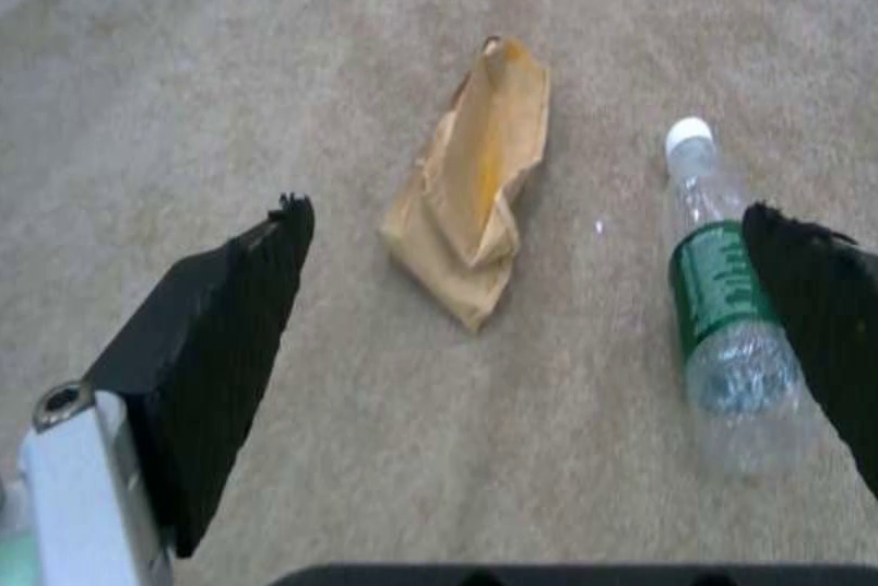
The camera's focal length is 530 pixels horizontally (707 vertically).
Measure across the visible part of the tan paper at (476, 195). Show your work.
Physical size ≈ 17.0 cm
Edge pixels: (425, 285), (547, 73)
Size in pixels = √((547 − 425)² + (285 − 73)²) = 245 px
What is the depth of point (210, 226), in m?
0.37
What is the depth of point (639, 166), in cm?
38.9
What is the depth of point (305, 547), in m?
0.26
